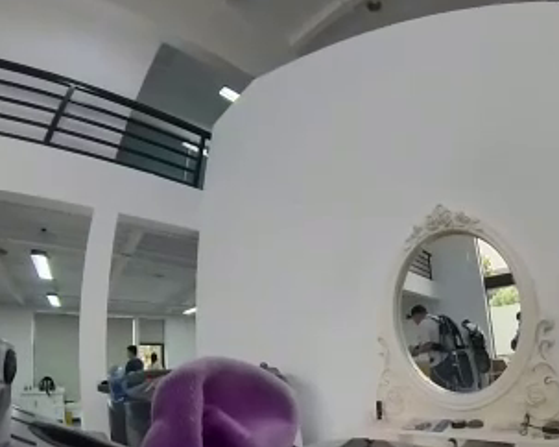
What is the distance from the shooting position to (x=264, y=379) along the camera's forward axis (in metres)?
0.15

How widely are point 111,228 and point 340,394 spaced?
2.21 metres

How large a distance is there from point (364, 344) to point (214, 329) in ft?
4.64

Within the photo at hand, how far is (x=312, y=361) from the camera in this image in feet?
3.86

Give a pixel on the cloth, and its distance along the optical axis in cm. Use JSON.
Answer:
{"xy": [211, 414], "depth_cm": 13.3}

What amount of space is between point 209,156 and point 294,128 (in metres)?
1.54

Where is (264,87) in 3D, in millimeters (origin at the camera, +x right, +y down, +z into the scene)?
(-167, -1190, 2547)

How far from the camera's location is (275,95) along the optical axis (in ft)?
7.52

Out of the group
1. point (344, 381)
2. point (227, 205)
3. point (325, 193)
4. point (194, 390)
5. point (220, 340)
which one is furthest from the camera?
point (227, 205)

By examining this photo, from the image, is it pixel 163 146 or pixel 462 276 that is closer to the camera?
pixel 462 276

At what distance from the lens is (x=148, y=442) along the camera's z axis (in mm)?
123

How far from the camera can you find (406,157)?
1.08 meters

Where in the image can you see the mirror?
(458, 316)

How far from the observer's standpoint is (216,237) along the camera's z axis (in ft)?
7.89

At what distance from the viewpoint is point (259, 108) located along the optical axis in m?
2.47

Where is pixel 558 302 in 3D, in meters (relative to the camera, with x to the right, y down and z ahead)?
(0.747, 0.169, 0.495)

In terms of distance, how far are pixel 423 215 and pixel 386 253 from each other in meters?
0.20

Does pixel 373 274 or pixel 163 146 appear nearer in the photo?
pixel 373 274

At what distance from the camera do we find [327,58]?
1.87m
